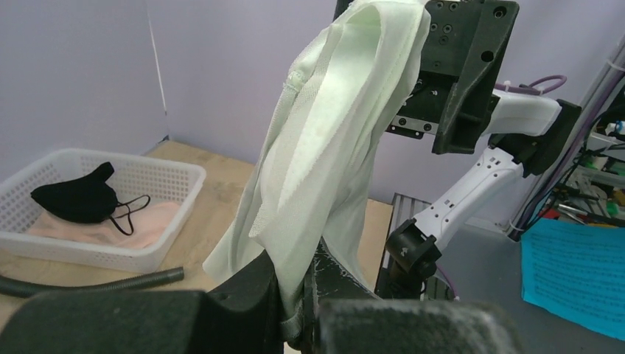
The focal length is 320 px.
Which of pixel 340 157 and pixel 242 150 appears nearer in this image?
pixel 340 157

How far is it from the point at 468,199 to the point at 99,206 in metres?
0.705

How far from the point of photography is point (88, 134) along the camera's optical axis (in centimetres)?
74.5

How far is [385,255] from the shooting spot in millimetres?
701

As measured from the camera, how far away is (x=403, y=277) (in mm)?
566

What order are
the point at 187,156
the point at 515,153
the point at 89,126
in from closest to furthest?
the point at 515,153, the point at 89,126, the point at 187,156

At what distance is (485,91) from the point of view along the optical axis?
0.215 m

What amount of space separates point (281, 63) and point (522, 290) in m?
0.736

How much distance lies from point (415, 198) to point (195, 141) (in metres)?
0.682

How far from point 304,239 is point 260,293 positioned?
22 mm

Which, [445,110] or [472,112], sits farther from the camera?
[472,112]

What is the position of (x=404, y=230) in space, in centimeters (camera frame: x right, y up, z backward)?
(15.2, -8.7, -54.8)

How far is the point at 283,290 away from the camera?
0.263 feet

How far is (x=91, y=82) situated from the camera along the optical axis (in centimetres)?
72.1

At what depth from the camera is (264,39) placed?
0.752 metres

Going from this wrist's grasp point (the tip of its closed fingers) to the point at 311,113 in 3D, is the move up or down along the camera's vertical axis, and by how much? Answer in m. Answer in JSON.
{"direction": "up", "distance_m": 0.045}

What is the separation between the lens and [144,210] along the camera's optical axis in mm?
679

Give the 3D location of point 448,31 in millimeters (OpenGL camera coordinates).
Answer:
(93, 106, -223)

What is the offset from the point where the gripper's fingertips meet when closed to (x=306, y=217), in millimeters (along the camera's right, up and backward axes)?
(5, 14, 58)

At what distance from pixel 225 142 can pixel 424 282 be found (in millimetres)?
673

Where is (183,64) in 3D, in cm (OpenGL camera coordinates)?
(-36.6, 31.6, -86.2)

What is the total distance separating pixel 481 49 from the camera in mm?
200

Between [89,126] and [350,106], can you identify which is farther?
[89,126]

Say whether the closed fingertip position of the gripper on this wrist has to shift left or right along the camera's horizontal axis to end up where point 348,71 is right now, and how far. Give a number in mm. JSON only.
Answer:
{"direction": "right", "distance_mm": 17}

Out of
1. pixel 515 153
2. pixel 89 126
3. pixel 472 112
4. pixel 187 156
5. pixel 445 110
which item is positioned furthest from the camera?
pixel 187 156

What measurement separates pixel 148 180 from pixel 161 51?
386mm

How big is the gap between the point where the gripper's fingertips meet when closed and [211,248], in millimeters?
562
